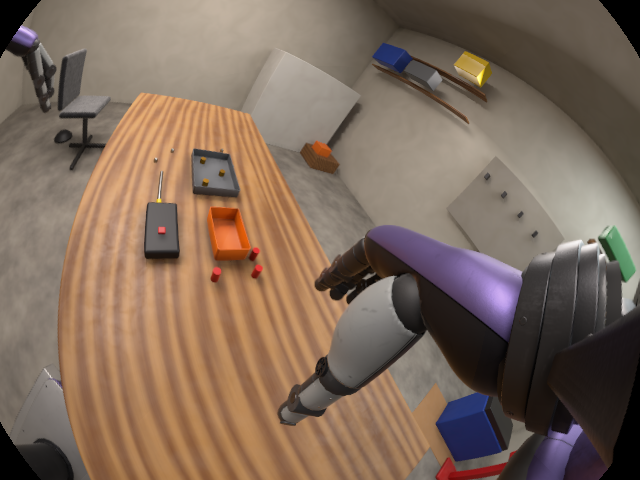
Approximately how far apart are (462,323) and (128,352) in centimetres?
49.0

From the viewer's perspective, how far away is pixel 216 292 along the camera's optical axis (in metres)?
0.47

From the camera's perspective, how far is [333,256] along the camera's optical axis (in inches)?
84.75

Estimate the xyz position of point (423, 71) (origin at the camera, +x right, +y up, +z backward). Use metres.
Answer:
(1.254, 2.041, -1.936)

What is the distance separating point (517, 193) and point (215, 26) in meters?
4.15

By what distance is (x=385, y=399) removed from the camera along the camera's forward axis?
0.49m

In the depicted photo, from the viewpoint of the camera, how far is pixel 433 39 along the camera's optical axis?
2.12 m

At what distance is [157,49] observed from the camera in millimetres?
1541

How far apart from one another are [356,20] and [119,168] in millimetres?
3935

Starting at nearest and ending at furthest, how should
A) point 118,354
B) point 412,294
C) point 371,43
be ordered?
point 412,294 < point 118,354 < point 371,43

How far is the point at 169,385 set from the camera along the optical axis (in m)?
0.28

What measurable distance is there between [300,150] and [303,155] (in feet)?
0.44

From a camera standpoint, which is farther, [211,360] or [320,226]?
[320,226]

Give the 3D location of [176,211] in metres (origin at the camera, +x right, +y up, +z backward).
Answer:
(-0.381, 0.076, -0.502)

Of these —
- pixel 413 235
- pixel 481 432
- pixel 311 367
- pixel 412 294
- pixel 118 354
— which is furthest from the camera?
pixel 481 432

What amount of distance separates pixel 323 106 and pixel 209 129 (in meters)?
2.54

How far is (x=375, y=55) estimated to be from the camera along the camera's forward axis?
2.40m

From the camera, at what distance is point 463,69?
5.149ft

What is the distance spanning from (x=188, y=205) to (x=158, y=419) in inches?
21.94

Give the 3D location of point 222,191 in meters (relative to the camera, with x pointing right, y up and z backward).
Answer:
(-0.317, 0.158, -0.663)

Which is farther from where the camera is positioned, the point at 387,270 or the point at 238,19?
the point at 238,19

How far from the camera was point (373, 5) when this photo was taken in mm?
2060

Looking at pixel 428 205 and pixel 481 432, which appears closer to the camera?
pixel 481 432
